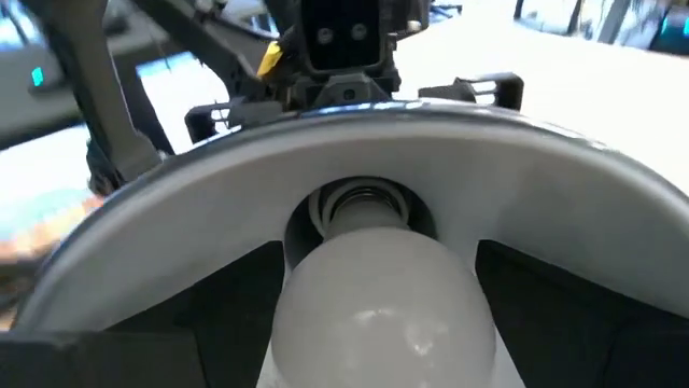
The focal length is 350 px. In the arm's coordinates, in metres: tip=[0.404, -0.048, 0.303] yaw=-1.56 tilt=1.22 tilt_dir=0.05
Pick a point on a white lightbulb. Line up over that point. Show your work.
White lightbulb: pixel (376, 307)
Going straight down, the gripper lands: below the picture
Error right in the picture ≈ -0.002 m
Error up in the picture ≈ -0.033 m, ignoring height (the point only appears above the landing spot because of the viewpoint)
Picture right, in the arm's axes = (cos(yaw), sin(yaw)) = (cos(-1.56), sin(-1.56)) = (0.011, -1.000)
Picture up, in the arm's axes = (-sin(yaw), cos(yaw)) = (1.000, 0.011)
Move = error right * picture right + error up * picture up = -0.002 * (0.011, -1.000) + (-0.033) * (1.000, 0.011) = (-0.033, 0.002) m
New position = tip + move = (0.404, -0.048) + (-0.033, 0.002) = (0.371, -0.046) m
Length of the move = sqrt((-0.033)^2 + 0.002^2) = 0.033 m
Lined up already (within 0.02 m)? 0.033 >= 0.02, so no
